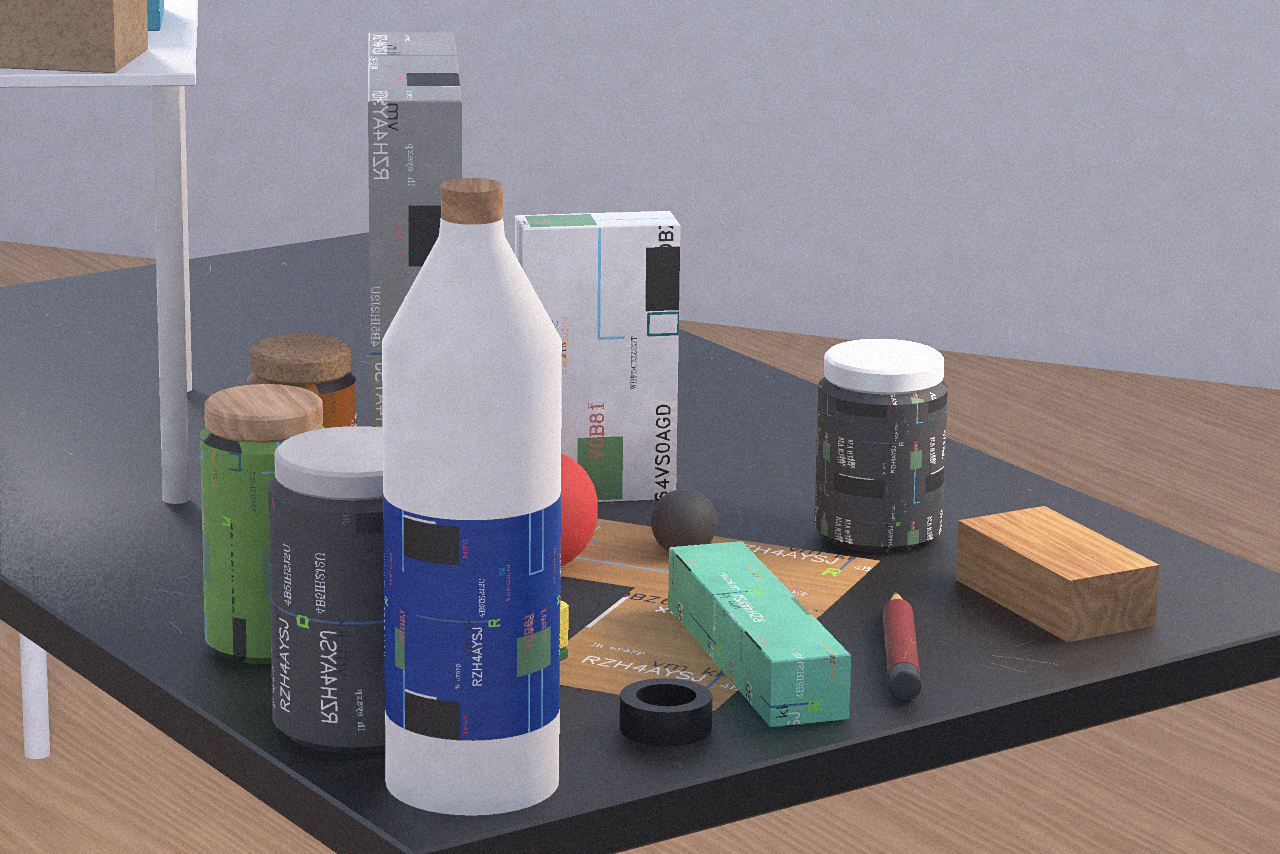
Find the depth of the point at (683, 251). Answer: About 18.8 feet.
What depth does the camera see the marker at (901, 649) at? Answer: About 6.6 feet.
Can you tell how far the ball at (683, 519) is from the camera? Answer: About 7.1 feet.
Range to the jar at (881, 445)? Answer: About 7.1 feet.
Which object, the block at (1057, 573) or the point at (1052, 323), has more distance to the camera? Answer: The point at (1052, 323).
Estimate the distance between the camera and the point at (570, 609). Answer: About 6.9 feet.
